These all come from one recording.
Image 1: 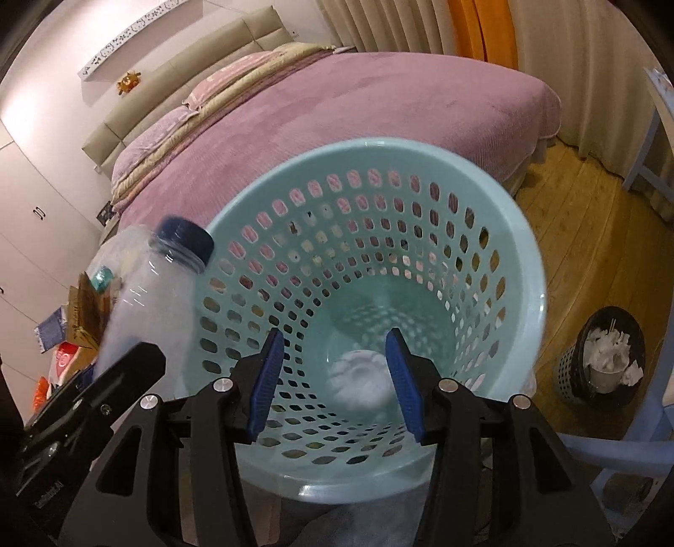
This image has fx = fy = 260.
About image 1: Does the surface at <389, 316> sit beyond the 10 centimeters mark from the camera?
Yes
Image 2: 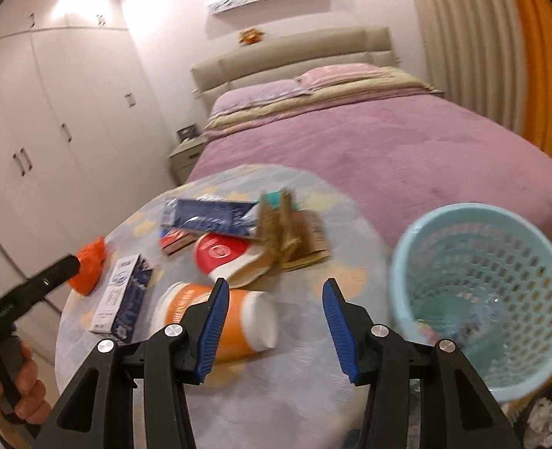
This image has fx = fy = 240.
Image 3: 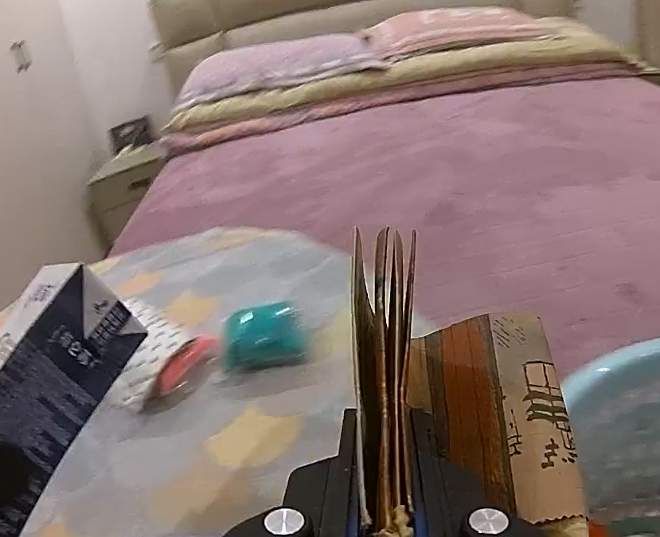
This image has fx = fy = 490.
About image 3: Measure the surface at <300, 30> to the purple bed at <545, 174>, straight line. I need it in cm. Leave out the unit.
139.5
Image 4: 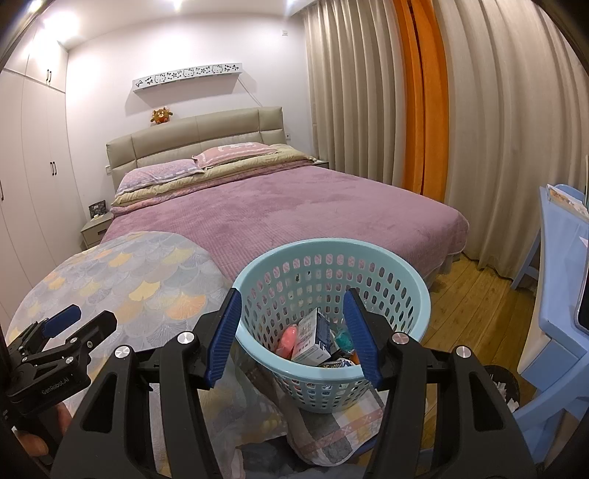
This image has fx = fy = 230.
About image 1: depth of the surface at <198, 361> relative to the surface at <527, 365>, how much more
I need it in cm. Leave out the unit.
9.8
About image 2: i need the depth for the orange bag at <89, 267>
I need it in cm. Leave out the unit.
32.2
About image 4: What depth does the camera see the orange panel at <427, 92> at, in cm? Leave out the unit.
118.6
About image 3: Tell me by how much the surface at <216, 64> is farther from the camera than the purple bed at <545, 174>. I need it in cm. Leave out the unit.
74.7
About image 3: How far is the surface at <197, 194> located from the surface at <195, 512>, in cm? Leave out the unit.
102.7
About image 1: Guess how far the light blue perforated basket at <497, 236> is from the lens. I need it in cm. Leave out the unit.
12.9
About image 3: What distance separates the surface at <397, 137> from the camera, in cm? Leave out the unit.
121.0
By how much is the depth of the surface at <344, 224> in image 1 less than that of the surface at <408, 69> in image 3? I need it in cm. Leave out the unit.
123.7
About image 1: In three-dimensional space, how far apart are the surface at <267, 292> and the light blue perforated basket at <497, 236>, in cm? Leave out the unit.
21.0
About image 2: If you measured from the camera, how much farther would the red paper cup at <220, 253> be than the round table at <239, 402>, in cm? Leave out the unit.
8.5
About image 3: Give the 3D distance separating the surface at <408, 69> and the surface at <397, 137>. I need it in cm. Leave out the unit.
42.9
